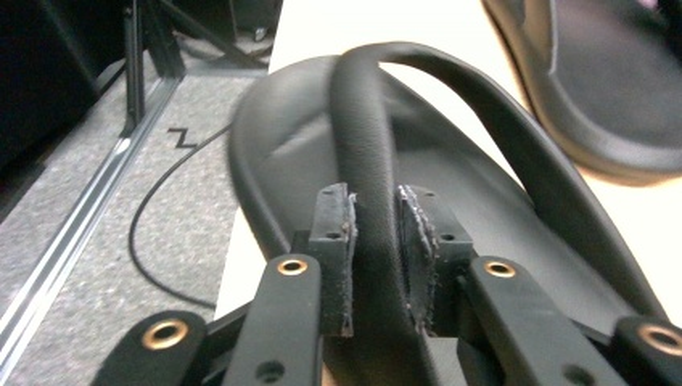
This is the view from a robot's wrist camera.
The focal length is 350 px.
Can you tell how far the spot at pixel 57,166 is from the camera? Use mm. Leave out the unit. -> 1026
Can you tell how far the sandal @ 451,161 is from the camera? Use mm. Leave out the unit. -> 186
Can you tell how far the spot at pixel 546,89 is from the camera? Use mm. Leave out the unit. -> 202
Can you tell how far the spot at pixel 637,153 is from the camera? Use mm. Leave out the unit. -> 175
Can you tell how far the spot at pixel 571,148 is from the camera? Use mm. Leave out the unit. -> 187
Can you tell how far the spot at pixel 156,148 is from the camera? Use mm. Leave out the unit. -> 1073
